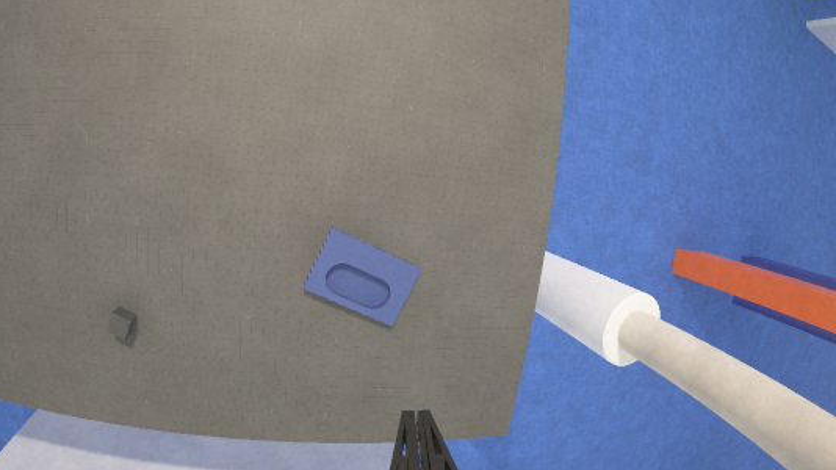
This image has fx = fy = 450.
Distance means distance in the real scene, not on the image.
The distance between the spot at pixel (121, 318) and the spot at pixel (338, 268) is 20.5 cm.
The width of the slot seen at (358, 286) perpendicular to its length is 2.9 cm.
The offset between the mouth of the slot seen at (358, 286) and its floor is 1.0 cm.
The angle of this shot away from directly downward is 18°.
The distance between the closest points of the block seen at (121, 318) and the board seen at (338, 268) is 16.2 cm.
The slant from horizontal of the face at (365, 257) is 0°.
